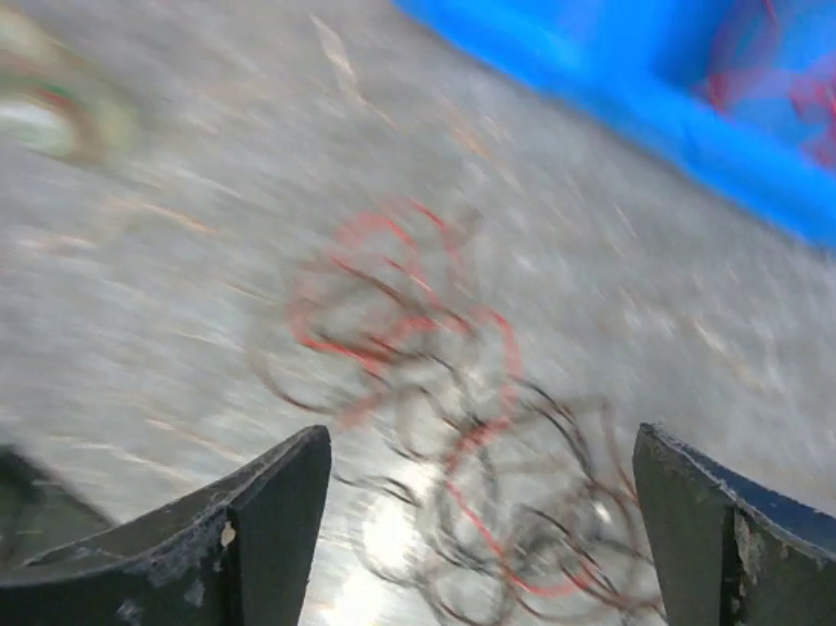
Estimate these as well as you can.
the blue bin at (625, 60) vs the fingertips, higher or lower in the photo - Higher
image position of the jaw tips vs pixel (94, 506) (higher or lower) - Higher
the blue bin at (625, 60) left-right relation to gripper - Right
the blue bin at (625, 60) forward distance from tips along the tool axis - 180 millimetres
